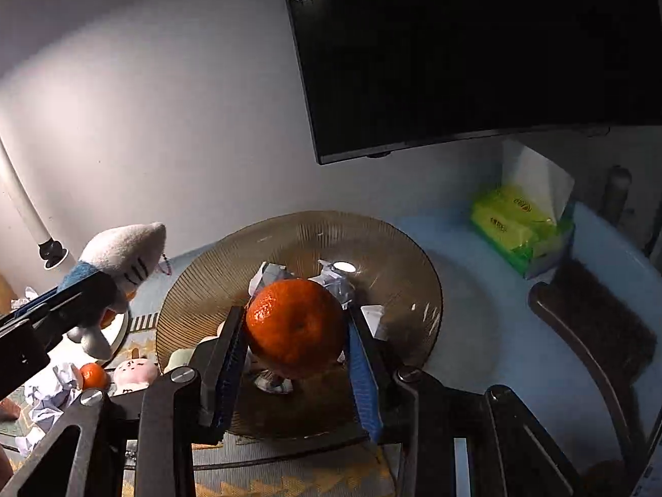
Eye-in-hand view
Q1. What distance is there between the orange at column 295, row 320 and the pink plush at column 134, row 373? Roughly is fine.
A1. 27 cm

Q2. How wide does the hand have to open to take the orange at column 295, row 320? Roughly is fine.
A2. 3 cm

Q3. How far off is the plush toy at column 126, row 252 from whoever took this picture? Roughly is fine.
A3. 16 cm

